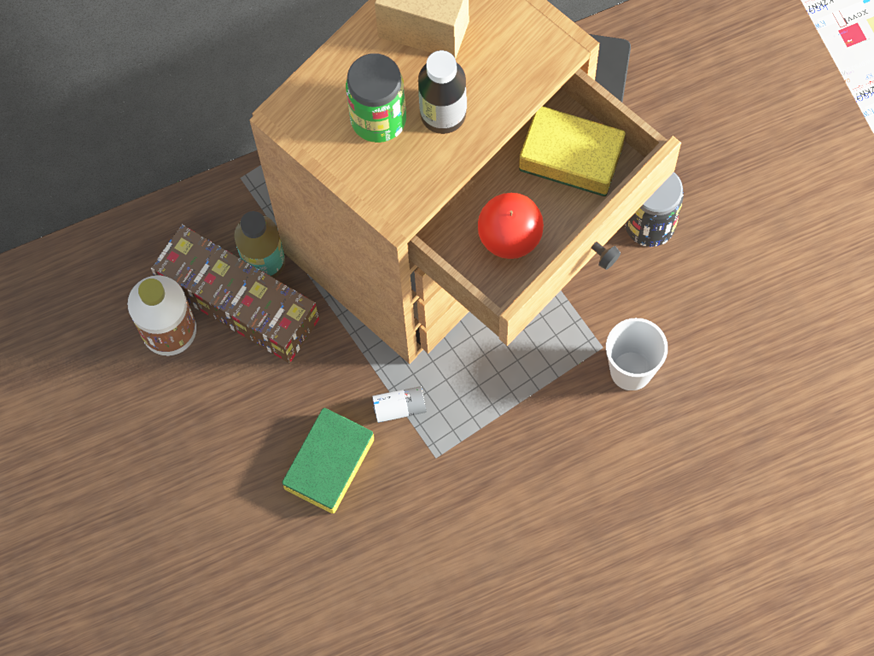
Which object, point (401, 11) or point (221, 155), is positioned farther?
point (221, 155)

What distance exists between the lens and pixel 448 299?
7.883 feet

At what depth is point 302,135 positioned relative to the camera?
2173mm

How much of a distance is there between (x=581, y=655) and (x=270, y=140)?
720 mm

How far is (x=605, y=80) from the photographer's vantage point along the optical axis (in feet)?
8.626

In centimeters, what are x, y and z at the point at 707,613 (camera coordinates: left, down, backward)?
(-32.2, 33.9, -242.1)

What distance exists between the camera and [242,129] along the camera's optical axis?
3.340m

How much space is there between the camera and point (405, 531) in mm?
2458

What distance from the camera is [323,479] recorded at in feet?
8.035

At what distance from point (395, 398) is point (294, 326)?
15.0 centimetres

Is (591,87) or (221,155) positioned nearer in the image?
(591,87)

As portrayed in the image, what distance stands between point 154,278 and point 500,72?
50.5 centimetres

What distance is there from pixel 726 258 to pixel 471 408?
37.6 cm

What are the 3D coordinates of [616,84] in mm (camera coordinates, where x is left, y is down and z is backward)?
(-232, -313, -2627)

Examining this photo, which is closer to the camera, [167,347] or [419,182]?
[419,182]

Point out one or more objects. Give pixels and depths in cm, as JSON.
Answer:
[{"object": "jar", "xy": [657, 214], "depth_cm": 246.2}]

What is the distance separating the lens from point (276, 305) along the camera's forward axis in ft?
8.135

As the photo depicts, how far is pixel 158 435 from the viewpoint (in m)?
2.502
